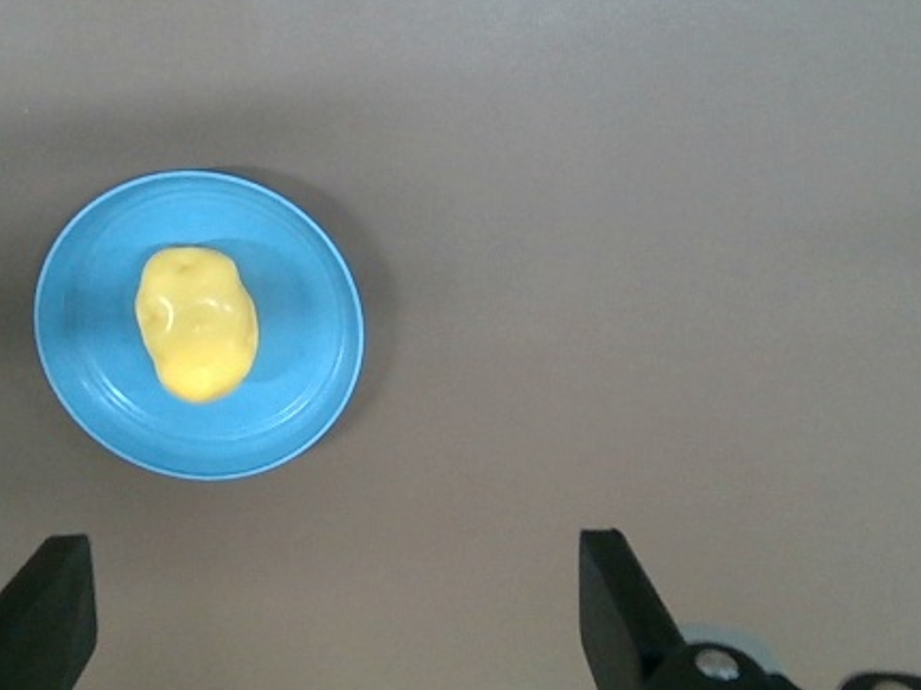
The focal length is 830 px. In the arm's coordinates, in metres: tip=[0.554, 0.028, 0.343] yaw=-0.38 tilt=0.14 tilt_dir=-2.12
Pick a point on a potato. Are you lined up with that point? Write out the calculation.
Potato: at (199, 321)
Going straight down, the gripper lands at: (381, 201)
Gap right in the picture ≈ -0.101 m
Gap up in the picture ≈ -0.058 m
Picture right, in the arm's axes = (cos(yaw), sin(yaw)) = (cos(-0.38), sin(-0.38)) = (0.929, -0.371)
Picture up, in the arm's axes = (-sin(yaw), cos(yaw)) = (0.371, 0.929)
Move = gap right * picture right + gap up * picture up = -0.101 * (0.929, -0.371) + (-0.058) * (0.371, 0.929) = (-0.115, -0.016) m
New position = tip + move = (0.554, 0.028) + (-0.115, -0.016) = (0.439, 0.012) m
Length of the move = sqrt((-0.115)^2 + (-0.016)^2) = 0.116 m
Lined up (within 0.02 m)? 0.116 >= 0.02, so no
